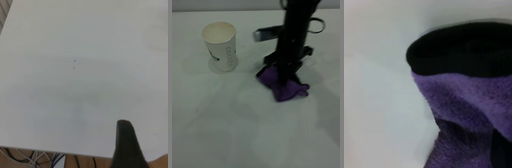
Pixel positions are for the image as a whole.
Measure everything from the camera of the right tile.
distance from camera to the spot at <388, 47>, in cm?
That's 12.0 cm.
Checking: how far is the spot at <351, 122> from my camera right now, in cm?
The depth is 15.4 cm.
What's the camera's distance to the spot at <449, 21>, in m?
That's 0.106 m.
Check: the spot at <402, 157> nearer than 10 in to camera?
Yes.
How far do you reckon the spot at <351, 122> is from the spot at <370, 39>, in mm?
About 67 mm.
